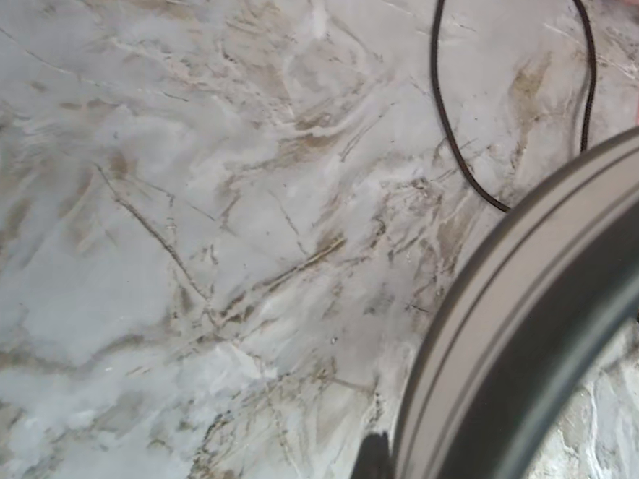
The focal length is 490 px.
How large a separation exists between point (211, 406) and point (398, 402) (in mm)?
100

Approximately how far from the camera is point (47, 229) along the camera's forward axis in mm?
282

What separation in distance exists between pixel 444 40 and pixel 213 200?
0.188 m

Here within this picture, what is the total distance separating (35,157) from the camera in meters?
0.287

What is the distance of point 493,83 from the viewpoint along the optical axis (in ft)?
1.073

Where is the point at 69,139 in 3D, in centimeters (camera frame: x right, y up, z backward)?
(-13.0, 5.2, -29.0)

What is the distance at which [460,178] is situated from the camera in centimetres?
31.2

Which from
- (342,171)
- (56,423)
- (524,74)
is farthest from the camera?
(524,74)

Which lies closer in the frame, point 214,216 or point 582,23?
point 214,216

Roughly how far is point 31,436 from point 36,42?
0.191 m

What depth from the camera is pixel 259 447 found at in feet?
0.902

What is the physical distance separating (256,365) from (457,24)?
25.2 cm

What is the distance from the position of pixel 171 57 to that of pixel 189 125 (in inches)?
1.64

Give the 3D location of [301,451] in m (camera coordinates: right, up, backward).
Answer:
(-0.006, -0.104, -0.276)

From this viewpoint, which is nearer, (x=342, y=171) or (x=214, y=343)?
(x=214, y=343)

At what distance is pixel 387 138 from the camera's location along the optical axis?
1.020 ft

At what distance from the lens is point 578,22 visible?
34.6 cm

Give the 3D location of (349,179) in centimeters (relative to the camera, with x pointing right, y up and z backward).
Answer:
(2.1, 3.5, -30.3)

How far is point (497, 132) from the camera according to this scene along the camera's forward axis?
0.321 metres

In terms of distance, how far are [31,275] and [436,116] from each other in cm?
24.2

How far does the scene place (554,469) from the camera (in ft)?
0.942

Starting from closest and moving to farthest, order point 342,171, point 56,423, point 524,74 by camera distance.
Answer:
point 56,423 → point 342,171 → point 524,74

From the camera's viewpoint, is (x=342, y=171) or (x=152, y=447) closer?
(x=152, y=447)
